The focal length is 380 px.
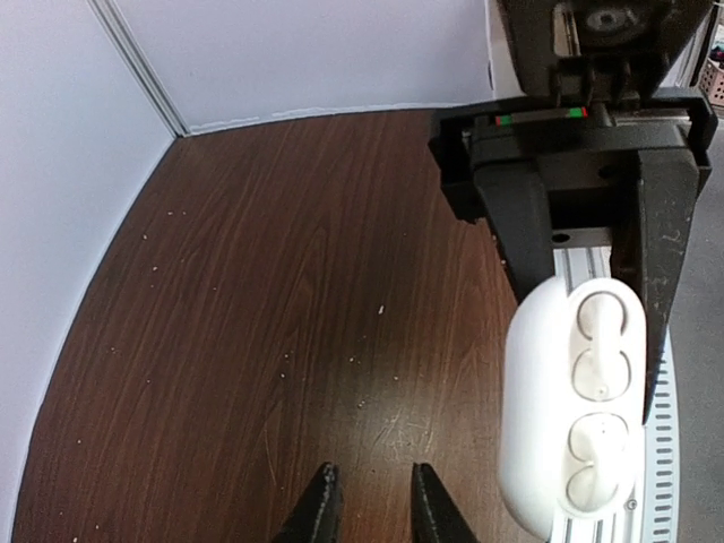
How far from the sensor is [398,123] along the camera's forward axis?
56.3 cm

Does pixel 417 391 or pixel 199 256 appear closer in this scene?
pixel 417 391

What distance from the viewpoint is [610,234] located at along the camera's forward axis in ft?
0.40

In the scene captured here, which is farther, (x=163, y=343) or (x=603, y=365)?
(x=163, y=343)

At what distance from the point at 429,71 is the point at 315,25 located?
0.678ft

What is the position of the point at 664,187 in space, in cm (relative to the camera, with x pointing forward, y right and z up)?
(8.1, 8.0, 2.6)

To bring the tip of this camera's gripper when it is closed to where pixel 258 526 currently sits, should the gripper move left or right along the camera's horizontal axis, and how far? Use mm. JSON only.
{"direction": "left", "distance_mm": 110}

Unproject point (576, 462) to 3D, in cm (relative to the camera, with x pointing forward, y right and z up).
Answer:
(8.0, 5.2, -4.6)

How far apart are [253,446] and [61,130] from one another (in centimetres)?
60.6

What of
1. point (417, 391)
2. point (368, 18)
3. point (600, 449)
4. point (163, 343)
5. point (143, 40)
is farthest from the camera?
point (143, 40)

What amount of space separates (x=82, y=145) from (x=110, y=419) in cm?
47.5

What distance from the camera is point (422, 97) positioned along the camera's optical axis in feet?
2.02

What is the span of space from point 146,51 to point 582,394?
0.86 m

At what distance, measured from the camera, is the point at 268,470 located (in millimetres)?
334

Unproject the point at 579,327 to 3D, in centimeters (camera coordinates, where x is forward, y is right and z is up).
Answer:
(8.8, 5.4, -1.1)

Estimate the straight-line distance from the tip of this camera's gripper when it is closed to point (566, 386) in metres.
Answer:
0.06

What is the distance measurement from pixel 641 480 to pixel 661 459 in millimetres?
28

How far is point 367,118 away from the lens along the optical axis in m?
0.59

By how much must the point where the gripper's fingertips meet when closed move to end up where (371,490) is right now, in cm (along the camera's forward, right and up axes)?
(21.5, -0.1, -13.3)

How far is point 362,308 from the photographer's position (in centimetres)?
40.6

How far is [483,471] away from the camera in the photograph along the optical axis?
0.30m

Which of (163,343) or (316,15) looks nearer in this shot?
(163,343)

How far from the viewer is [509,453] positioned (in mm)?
77

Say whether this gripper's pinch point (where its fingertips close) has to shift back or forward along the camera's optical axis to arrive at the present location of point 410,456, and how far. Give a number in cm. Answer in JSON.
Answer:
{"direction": "forward", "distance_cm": 22.4}

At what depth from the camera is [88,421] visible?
0.40 metres

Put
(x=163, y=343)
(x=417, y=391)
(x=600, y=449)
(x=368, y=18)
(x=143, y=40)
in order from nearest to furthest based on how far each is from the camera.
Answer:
(x=600, y=449) < (x=417, y=391) < (x=163, y=343) < (x=368, y=18) < (x=143, y=40)

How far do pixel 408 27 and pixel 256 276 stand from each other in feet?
1.46
